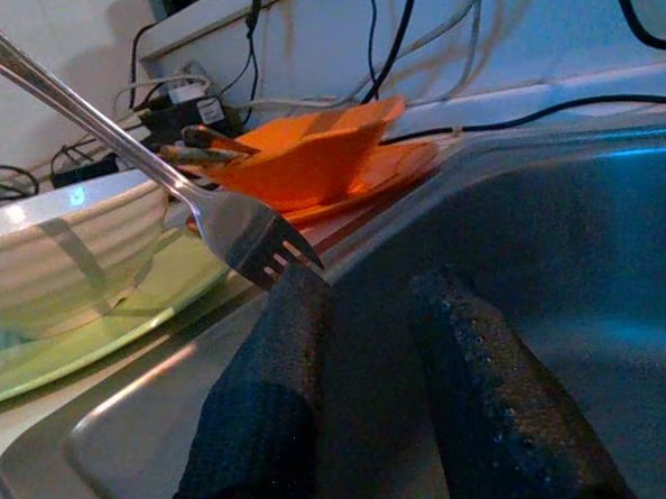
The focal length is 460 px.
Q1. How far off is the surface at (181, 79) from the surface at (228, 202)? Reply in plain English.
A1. They're about 0.655 m apart.

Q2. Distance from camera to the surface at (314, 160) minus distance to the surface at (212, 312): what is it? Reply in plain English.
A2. I'd say 0.079 m.

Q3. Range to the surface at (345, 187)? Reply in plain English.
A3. Its depth is about 0.354 m.

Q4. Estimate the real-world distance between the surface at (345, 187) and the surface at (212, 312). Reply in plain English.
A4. Straight line: 0.163 m.

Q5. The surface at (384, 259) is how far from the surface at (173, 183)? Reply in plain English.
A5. The distance is about 0.153 m.

